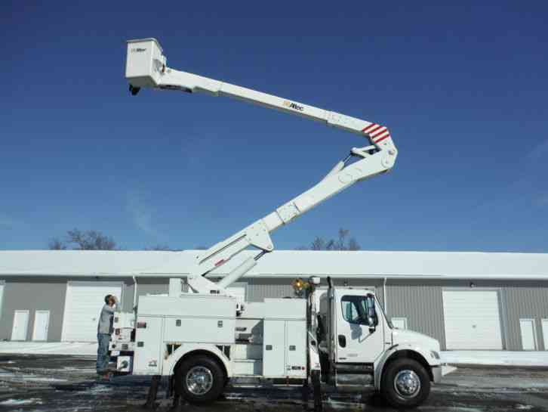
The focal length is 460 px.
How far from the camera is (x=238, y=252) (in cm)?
1098

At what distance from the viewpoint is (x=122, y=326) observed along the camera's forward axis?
9.76 metres

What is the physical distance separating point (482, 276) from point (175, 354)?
20.1m

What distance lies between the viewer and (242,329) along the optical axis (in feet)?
32.3

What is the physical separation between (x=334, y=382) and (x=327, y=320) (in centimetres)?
132

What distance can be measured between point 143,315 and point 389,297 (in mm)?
17588

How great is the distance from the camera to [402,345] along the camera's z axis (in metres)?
9.59

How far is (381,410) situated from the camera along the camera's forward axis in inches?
365

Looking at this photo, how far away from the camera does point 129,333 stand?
386 inches

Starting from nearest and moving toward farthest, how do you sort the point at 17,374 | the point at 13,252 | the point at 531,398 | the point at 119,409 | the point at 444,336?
the point at 119,409 → the point at 531,398 → the point at 17,374 → the point at 444,336 → the point at 13,252

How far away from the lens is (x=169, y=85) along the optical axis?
10.7 metres

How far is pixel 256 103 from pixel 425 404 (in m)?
7.75

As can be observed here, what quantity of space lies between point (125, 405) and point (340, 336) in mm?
4589

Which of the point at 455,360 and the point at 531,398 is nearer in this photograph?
the point at 531,398

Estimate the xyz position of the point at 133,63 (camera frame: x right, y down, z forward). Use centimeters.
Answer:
(-305, -311, 1013)

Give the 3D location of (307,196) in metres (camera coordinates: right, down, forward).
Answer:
(0.81, -0.22, 11.27)

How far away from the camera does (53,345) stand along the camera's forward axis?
77.4ft

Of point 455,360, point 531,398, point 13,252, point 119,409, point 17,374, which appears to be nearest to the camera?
point 119,409

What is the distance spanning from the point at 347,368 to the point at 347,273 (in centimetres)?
1493

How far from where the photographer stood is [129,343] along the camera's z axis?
31.8ft

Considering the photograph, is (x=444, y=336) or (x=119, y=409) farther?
(x=444, y=336)

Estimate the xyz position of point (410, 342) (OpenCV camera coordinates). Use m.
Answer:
(2.83, 2.82, 9.65)
